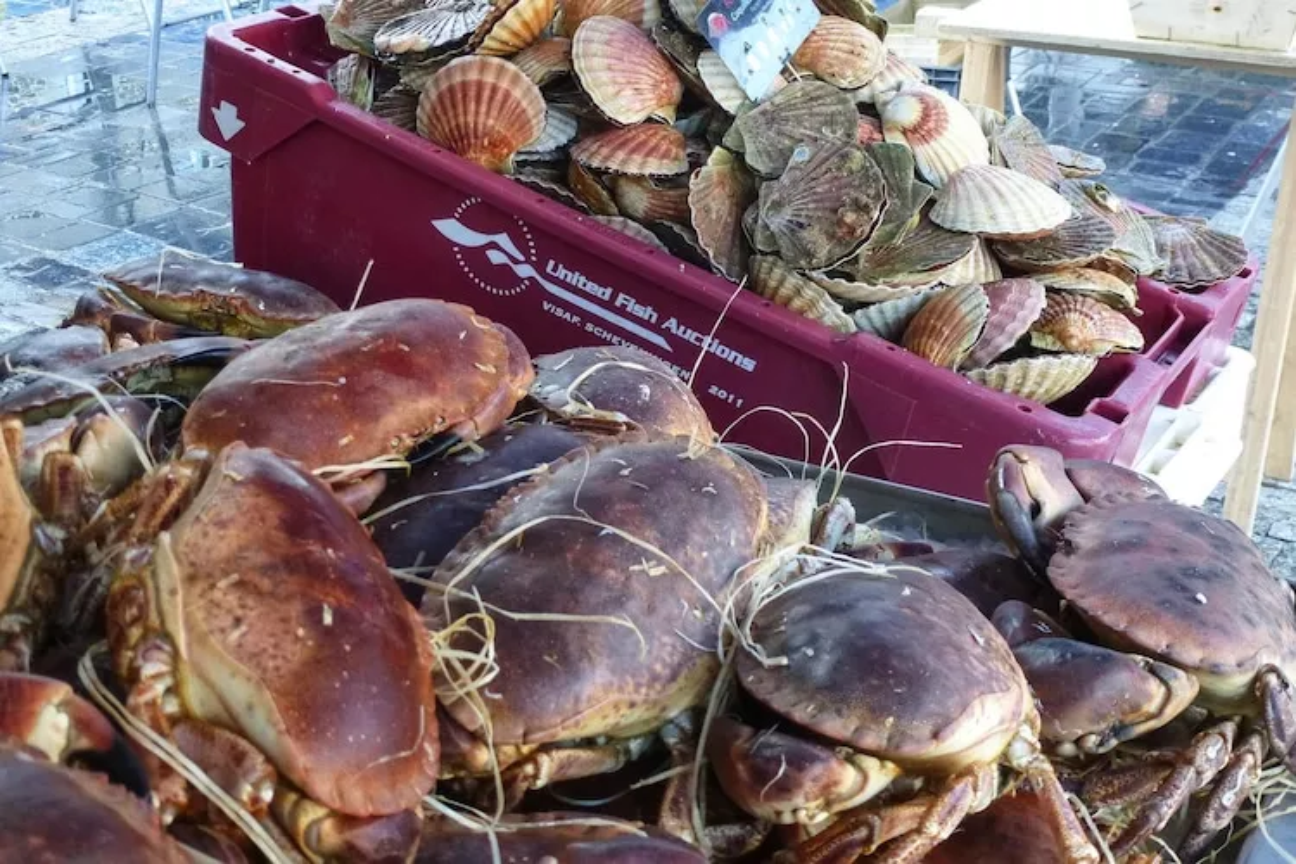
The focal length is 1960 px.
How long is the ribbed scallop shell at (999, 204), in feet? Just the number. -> 0.4
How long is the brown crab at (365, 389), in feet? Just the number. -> 0.6
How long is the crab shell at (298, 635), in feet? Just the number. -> 0.6
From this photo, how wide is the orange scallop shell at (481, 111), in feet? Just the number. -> 0.3
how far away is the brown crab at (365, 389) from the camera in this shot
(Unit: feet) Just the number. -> 3.5
